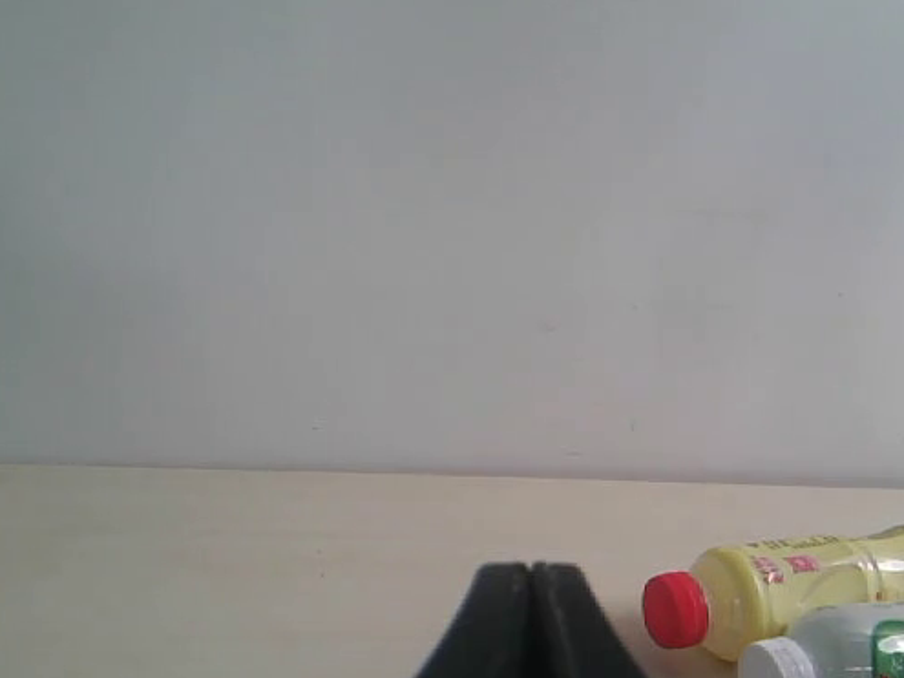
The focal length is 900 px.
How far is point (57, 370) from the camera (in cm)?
65.1
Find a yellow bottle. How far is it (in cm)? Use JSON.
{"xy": [744, 591], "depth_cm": 48.9}
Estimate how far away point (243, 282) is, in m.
0.649
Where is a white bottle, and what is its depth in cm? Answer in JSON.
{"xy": [853, 669], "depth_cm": 43.6}
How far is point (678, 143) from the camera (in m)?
0.659
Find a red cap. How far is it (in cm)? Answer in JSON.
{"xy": [674, 609], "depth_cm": 49.1}
